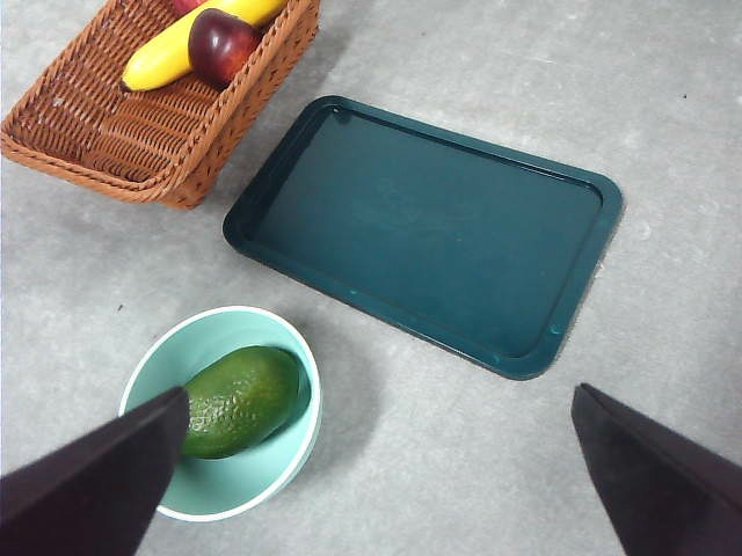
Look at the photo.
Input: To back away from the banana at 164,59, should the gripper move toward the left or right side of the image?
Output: right
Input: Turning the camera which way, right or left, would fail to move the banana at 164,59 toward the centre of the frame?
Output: right
